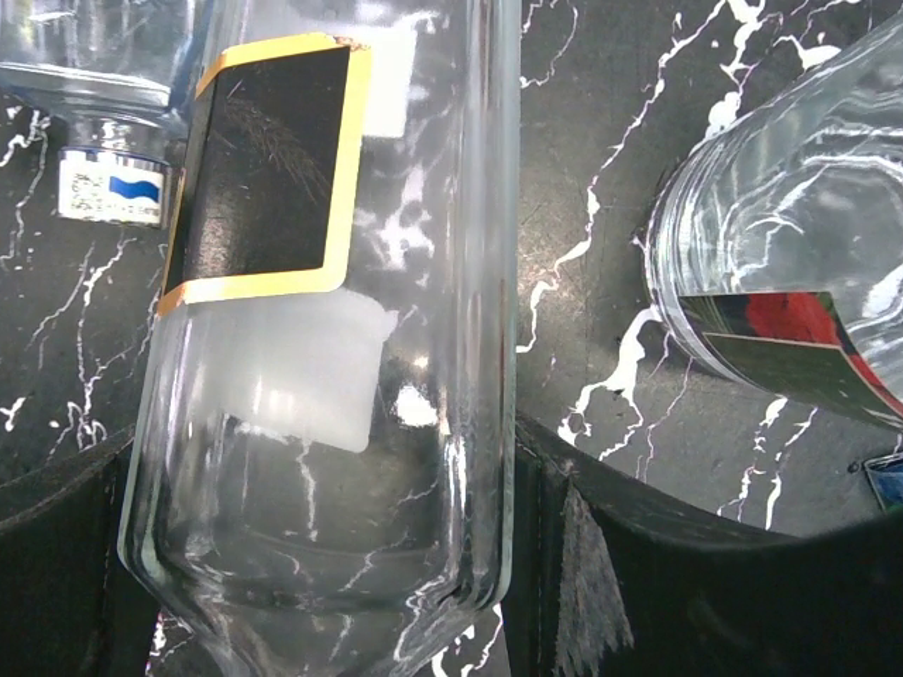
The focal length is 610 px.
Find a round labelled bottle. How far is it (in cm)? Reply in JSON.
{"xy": [315, 536], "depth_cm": 9.2}
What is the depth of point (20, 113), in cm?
24.5
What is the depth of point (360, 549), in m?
0.092
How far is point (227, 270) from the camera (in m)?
0.102
